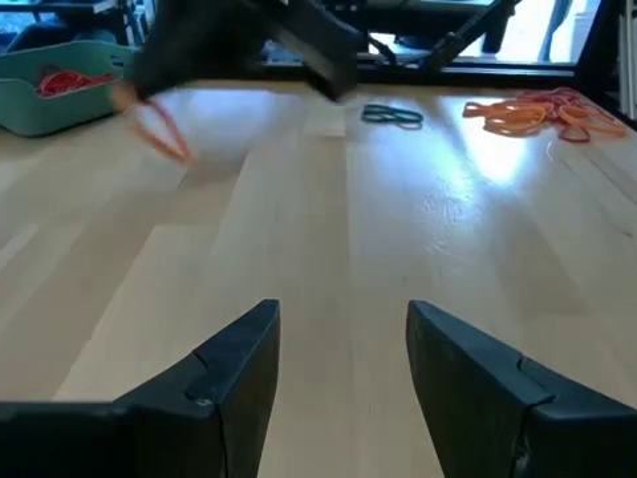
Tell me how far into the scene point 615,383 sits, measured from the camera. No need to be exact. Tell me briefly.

The z-distance from the camera to point 615,383 is 21 cm.

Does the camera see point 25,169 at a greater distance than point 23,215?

Yes.

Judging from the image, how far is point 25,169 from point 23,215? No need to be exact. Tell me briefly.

The estimated distance from point 23,215 to point 25,169 is 8 cm.

